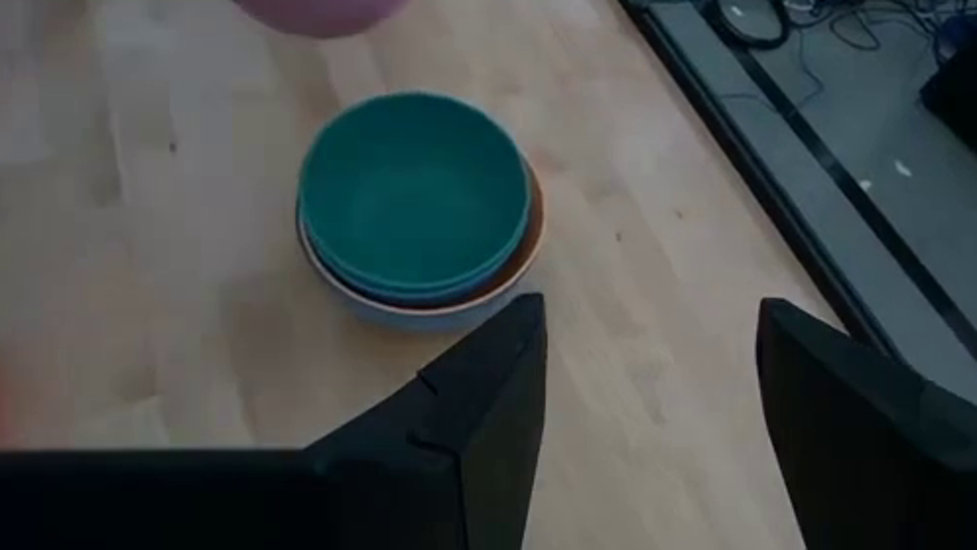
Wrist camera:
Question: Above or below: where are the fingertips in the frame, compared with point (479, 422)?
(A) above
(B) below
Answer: (A) above

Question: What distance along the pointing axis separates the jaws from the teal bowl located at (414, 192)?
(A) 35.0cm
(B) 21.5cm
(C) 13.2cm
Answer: (A) 35.0cm

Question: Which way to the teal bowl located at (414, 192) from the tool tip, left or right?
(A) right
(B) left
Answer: (B) left

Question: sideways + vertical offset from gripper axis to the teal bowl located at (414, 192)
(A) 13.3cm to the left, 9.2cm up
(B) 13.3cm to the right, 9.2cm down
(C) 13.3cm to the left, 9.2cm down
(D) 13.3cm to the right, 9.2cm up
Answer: (C) 13.3cm to the left, 9.2cm down

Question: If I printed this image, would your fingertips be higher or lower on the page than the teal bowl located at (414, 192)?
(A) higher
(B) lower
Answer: (B) lower

